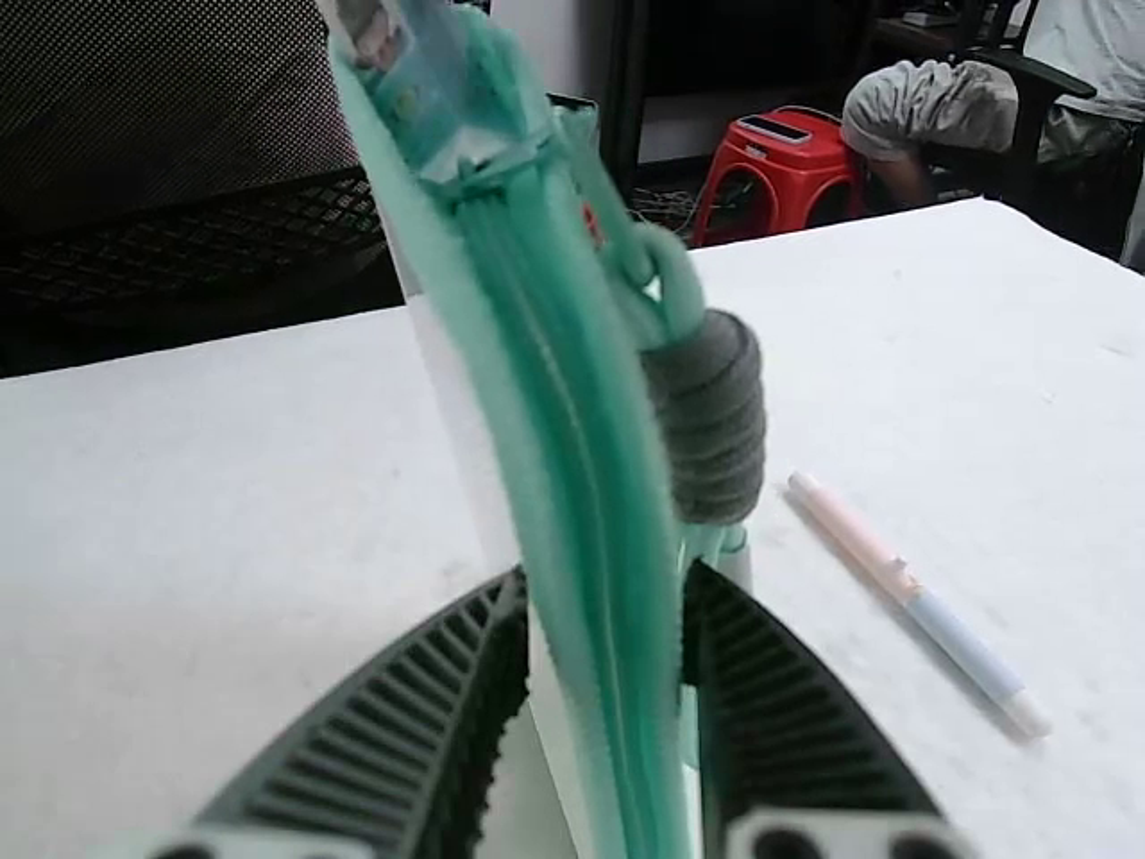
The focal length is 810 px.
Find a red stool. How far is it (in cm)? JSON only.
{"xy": [793, 151], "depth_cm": 190.3}
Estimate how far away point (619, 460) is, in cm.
11.2
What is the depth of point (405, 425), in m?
0.411
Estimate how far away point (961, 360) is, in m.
0.484
